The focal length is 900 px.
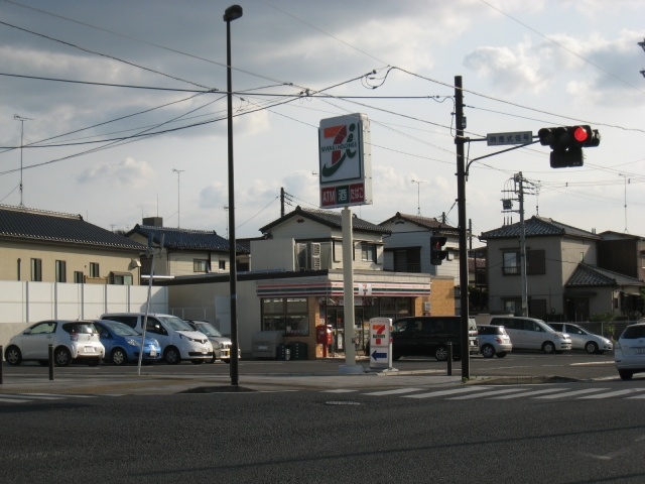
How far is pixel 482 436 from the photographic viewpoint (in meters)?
12.3

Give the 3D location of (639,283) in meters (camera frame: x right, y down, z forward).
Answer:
(21.71, 2.86, 61.56)

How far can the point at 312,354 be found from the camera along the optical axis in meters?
41.7

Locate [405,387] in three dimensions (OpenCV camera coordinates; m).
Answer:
(1.96, 3.44, 21.23)

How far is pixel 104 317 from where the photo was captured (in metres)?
36.3

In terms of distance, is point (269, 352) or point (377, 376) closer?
point (377, 376)

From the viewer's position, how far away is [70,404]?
52.6 feet

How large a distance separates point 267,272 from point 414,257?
852 inches

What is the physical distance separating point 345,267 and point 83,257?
82.9ft

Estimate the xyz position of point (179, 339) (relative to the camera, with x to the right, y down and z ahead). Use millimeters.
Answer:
(-5310, 3621, 33469)

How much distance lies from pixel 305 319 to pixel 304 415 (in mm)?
28095

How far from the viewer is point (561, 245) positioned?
199ft

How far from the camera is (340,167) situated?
26391mm

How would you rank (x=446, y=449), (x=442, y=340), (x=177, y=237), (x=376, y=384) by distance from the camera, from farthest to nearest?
(x=177, y=237) → (x=442, y=340) → (x=376, y=384) → (x=446, y=449)

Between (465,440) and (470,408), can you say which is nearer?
(465,440)

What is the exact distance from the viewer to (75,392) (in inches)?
758

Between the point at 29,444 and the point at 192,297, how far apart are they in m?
34.7

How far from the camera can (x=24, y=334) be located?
31969 mm

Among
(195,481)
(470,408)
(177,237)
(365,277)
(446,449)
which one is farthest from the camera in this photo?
(177,237)

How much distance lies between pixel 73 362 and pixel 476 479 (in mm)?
23914

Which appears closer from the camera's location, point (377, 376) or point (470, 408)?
point (470, 408)

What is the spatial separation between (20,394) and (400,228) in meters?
47.2

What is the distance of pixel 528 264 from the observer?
61.4m
